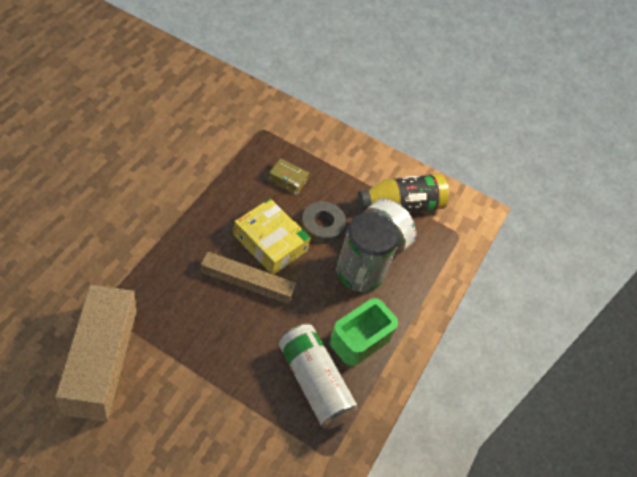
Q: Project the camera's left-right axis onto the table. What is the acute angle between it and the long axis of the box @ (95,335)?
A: ~85 degrees
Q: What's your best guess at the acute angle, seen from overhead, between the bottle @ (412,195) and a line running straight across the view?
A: ~13 degrees
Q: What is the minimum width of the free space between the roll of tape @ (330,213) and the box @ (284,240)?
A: ~0.017m
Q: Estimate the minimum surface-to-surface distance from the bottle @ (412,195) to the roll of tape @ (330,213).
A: ~0.030m
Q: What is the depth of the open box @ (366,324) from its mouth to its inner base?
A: ~0.036m
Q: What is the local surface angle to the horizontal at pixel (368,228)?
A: ~0 degrees
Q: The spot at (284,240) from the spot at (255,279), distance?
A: ~0.076m
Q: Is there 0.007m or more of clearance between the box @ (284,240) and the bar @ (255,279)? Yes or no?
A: yes
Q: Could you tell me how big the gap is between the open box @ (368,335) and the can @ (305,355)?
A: ~0.021m
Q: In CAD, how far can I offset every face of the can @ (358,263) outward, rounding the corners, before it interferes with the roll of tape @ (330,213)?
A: ~0.028m
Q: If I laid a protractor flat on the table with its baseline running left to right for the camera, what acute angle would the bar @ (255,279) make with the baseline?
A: ~18 degrees
